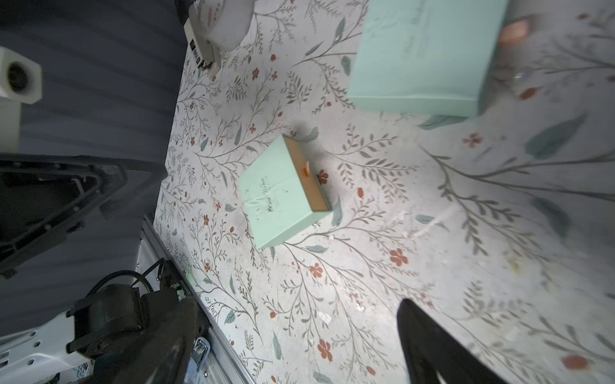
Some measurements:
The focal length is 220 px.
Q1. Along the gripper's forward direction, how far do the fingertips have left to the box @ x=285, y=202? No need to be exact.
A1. ~130 millimeters

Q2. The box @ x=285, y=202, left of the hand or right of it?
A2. left

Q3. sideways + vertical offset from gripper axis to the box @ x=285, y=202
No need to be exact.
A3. left: 15 millimeters, then down: 23 millimeters

